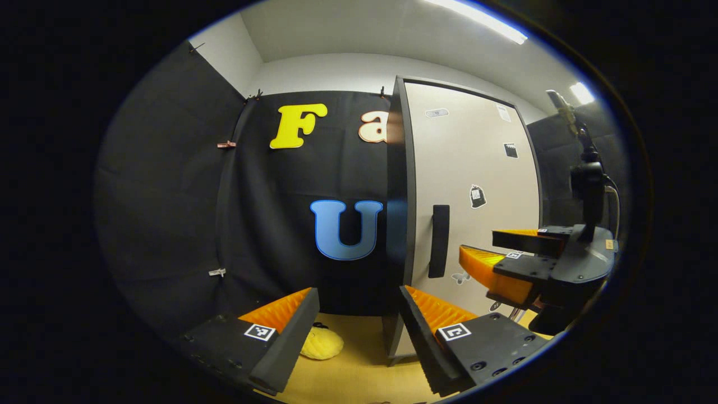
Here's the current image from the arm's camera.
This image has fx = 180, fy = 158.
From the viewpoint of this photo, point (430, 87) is 32.8 cm away.
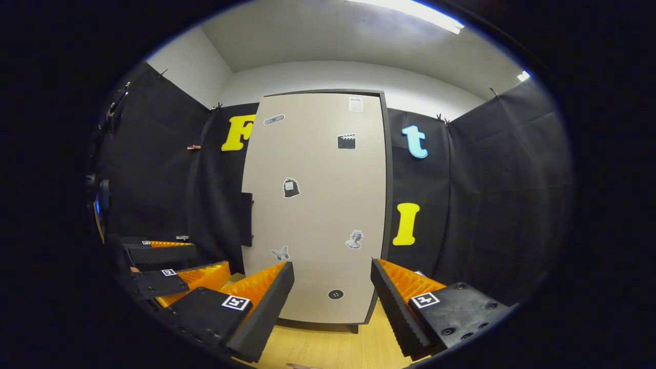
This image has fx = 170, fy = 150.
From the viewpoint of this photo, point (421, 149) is 74.3 cm away.
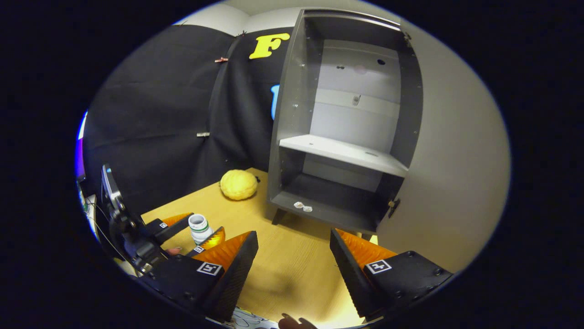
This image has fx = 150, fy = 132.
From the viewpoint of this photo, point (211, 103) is 72.9 cm away.
